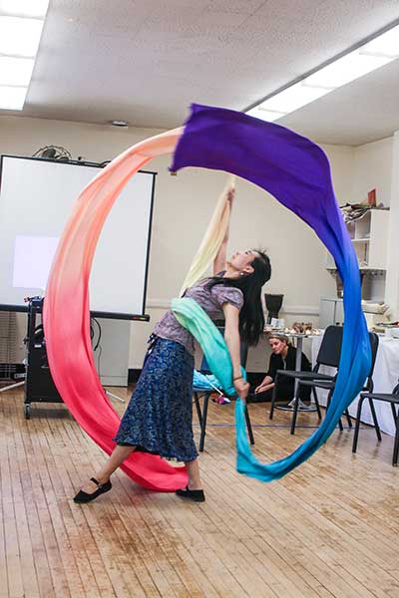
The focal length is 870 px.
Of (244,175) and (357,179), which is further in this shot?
(357,179)

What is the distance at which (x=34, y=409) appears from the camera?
7676mm

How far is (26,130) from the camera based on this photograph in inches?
378

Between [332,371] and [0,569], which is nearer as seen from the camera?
[0,569]

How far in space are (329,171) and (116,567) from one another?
1.97m

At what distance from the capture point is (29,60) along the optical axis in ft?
22.2

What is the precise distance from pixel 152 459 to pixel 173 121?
17.5 feet

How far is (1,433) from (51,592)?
3257 mm

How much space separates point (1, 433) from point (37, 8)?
3059 millimetres

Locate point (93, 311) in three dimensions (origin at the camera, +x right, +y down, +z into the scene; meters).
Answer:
(-1.07, 0.13, 8.72)

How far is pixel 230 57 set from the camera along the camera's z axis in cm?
657

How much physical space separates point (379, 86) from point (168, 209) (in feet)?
11.4

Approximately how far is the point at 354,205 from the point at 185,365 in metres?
5.33

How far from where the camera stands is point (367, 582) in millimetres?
3730

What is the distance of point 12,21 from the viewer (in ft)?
18.7

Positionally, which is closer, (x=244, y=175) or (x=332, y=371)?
(x=244, y=175)

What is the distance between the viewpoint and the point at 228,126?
12.0 ft

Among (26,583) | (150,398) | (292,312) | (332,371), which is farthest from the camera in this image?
(292,312)

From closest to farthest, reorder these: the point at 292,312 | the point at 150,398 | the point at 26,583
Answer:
the point at 26,583 < the point at 150,398 < the point at 292,312

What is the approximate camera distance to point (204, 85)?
24.9 feet

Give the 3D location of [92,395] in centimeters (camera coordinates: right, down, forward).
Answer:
(-62, 56, 501)

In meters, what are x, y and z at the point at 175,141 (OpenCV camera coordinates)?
(-0.12, -0.80, 4.41)

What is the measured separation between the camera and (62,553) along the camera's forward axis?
151 inches
